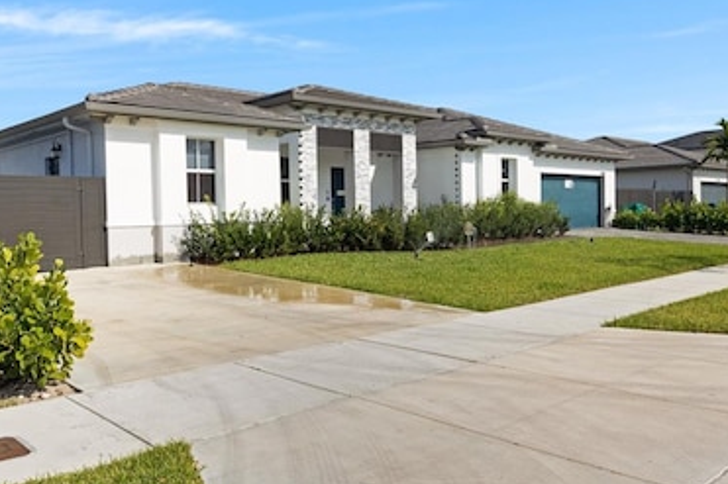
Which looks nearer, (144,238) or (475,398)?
(475,398)

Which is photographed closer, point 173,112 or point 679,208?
point 173,112

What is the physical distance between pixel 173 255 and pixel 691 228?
80.2 feet

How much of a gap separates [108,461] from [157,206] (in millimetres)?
13501

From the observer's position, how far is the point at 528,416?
5462 millimetres

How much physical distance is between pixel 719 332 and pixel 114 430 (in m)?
7.38

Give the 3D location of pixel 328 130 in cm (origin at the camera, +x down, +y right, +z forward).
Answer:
(-350, -111, 2141)

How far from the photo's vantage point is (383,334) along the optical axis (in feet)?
29.0

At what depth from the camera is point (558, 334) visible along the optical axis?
879 centimetres

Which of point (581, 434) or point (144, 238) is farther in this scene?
point (144, 238)

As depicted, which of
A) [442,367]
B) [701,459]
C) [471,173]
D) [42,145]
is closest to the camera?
[701,459]

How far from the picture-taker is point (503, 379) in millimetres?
6606

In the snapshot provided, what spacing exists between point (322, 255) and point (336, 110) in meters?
5.25

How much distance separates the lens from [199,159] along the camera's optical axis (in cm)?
1860

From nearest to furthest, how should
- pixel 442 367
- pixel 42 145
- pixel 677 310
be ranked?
pixel 442 367
pixel 677 310
pixel 42 145

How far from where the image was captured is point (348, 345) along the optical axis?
8.17 meters

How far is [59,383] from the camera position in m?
6.53

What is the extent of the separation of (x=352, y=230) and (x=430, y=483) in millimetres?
15963

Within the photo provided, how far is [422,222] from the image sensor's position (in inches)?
801

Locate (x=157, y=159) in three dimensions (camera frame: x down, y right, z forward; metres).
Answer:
(-2.08, -5.20, 17.25)

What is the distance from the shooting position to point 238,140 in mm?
19010

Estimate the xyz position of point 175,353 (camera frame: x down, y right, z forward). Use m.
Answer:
(1.27, -2.14, 7.80)

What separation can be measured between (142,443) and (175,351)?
10.0ft
